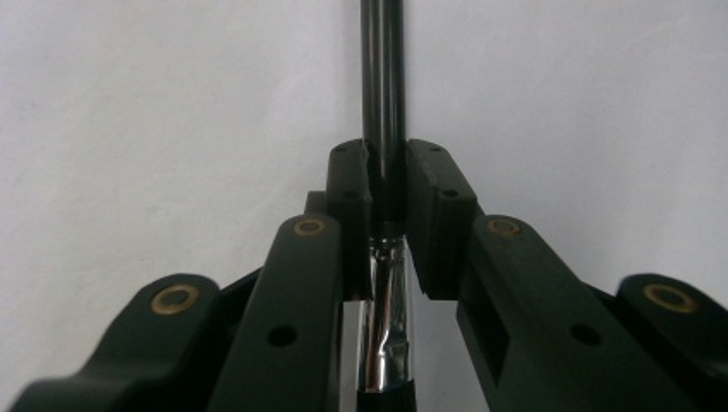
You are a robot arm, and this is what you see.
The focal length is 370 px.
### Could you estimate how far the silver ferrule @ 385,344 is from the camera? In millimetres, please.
about 98 millimetres

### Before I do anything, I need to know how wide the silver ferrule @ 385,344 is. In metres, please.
about 0.012 metres

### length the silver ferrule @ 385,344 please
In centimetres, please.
about 3.9 centimetres

